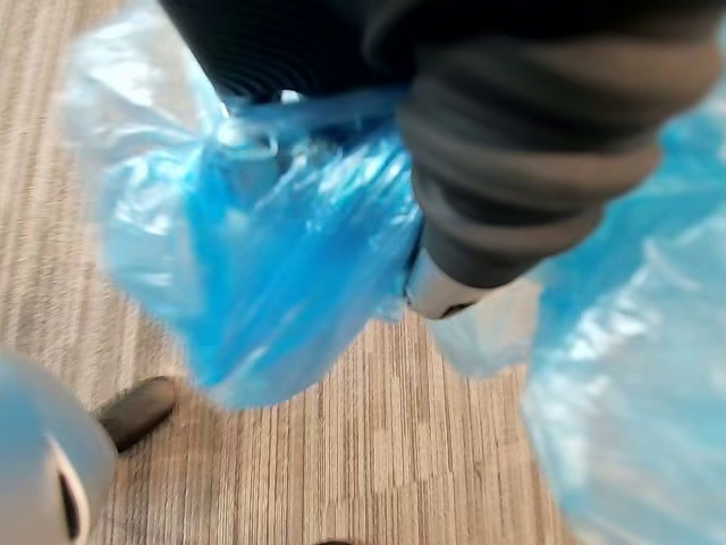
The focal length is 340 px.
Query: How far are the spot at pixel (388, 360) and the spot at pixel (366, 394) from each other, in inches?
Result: 3.3 in
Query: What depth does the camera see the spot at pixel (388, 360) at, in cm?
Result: 71.1 cm
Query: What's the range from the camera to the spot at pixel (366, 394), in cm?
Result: 67.0 cm
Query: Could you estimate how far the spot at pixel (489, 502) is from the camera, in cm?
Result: 79.8 cm
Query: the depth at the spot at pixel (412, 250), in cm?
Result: 7.9 cm
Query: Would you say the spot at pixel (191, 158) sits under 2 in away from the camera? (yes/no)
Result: no
